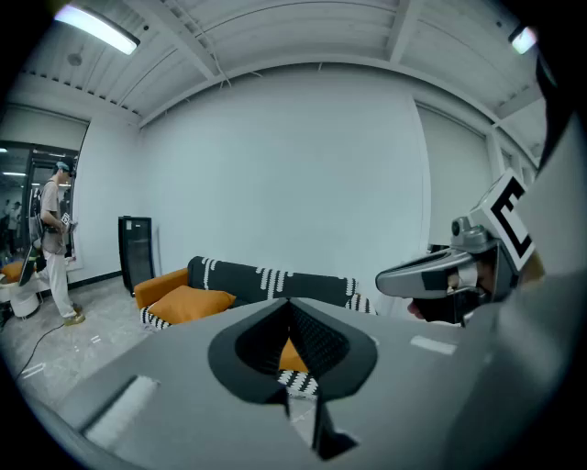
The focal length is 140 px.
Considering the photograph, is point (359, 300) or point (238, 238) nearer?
point (359, 300)

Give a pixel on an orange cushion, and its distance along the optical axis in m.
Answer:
[188,302], 0.684 m

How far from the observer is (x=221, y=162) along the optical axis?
1172mm

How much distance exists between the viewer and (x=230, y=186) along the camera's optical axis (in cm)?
116.7

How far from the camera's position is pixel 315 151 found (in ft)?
3.329

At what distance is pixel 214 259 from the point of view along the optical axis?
1.235m

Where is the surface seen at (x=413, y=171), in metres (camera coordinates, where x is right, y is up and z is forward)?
(1.004, 0.525, 0.881)

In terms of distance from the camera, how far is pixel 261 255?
1151 millimetres

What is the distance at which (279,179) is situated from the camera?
108.3cm

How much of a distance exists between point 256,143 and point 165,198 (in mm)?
1341

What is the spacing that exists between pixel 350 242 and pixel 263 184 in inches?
33.49

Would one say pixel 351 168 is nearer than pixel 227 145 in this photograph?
Yes

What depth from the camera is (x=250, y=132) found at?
1.102 meters

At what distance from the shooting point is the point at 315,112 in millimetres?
987

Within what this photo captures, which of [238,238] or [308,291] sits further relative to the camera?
[238,238]

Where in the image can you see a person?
[55,243]

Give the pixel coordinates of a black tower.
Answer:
(136, 249)

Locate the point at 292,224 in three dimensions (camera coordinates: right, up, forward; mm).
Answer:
(-6, 76, 1089)

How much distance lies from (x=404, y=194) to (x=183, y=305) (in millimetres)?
1749

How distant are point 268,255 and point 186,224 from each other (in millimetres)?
1002
